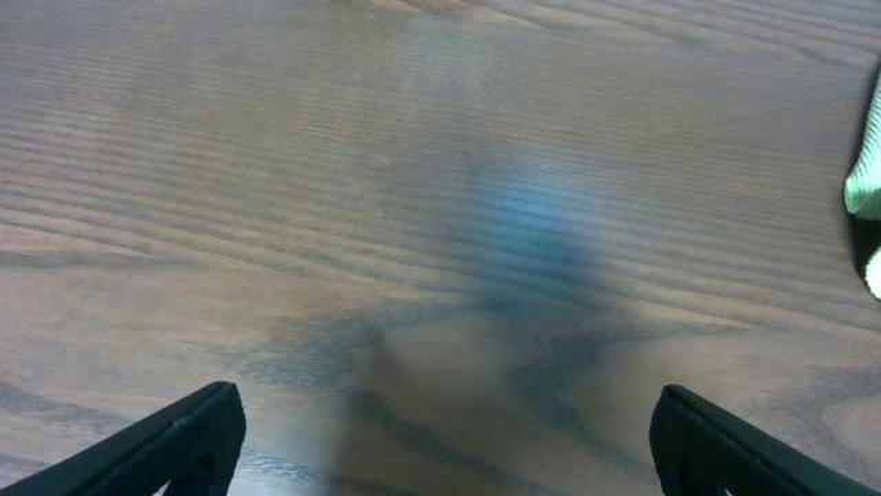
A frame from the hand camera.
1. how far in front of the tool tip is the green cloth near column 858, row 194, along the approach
14.8 centimetres
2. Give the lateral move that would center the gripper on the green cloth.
right 21.5 centimetres
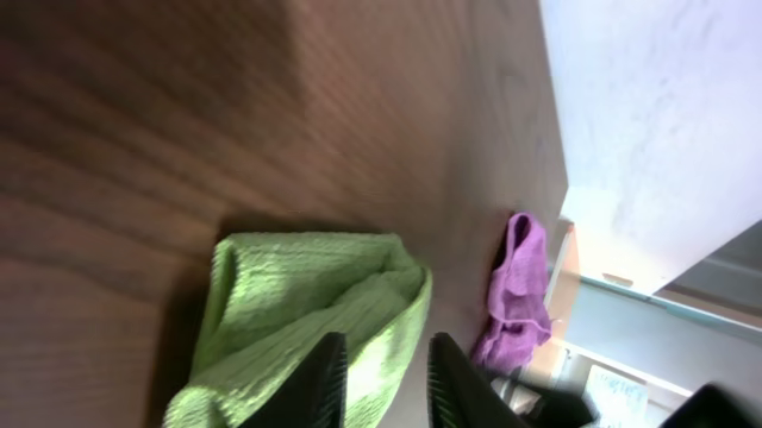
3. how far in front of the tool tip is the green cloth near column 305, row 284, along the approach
7.0 centimetres
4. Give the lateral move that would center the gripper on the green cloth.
left 3.4 centimetres
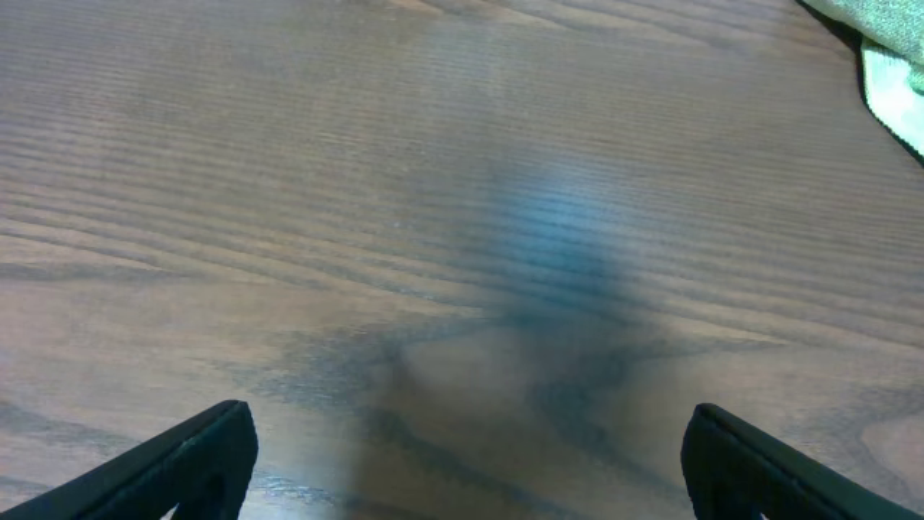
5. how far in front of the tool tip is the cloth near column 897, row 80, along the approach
21.5 centimetres
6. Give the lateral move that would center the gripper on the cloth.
right 24.7 centimetres
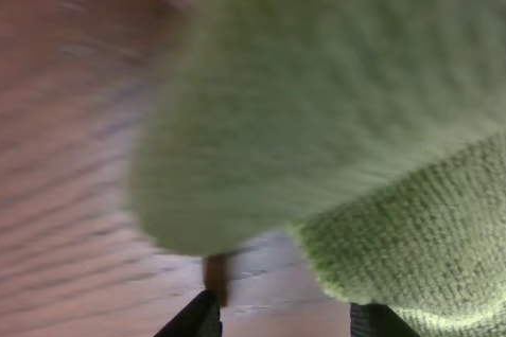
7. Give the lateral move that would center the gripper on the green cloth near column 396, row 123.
right 2.4 centimetres
